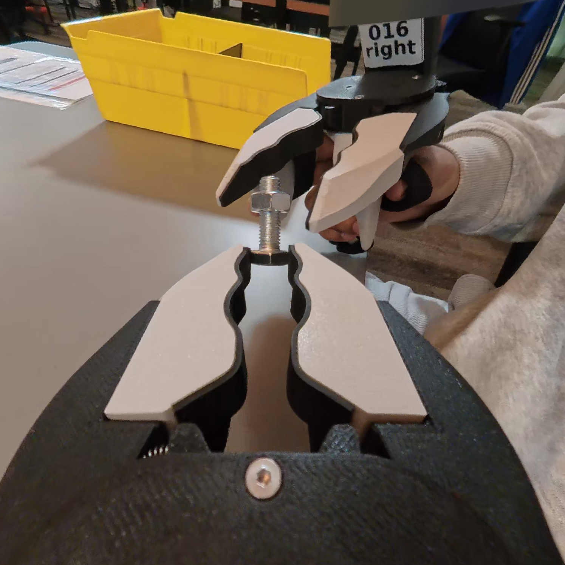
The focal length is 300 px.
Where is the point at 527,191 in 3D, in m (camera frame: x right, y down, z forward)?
(0.185, -0.069, 0.236)

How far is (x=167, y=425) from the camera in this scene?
2.48 inches

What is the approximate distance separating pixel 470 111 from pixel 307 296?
392.1 cm

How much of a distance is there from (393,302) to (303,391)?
293 millimetres

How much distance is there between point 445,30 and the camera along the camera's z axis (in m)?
1.90

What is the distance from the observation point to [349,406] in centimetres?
6.7

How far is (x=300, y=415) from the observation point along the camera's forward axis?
3.07 inches

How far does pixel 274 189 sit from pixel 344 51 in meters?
1.76

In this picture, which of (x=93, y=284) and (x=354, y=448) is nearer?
(x=354, y=448)

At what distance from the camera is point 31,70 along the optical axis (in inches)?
19.41

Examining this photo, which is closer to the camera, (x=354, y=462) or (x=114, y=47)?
(x=354, y=462)

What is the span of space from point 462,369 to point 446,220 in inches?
4.86

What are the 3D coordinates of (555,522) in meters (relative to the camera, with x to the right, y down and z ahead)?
(0.114, 0.100, 0.137)

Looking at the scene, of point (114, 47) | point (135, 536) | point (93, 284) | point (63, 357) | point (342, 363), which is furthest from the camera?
point (114, 47)

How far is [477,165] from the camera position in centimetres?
23.5

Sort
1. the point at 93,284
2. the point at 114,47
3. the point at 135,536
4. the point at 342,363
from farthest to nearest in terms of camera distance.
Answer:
the point at 114,47 → the point at 93,284 → the point at 342,363 → the point at 135,536

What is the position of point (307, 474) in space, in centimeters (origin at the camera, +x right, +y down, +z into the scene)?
(0.4, 3.2, 5.2)

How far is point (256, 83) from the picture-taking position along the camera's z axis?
1.038 feet

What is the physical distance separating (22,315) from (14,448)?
0.09 meters

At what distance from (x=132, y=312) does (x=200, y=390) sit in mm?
167

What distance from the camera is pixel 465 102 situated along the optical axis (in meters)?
3.26

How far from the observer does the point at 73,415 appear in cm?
6.2

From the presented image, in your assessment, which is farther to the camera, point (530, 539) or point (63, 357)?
point (63, 357)
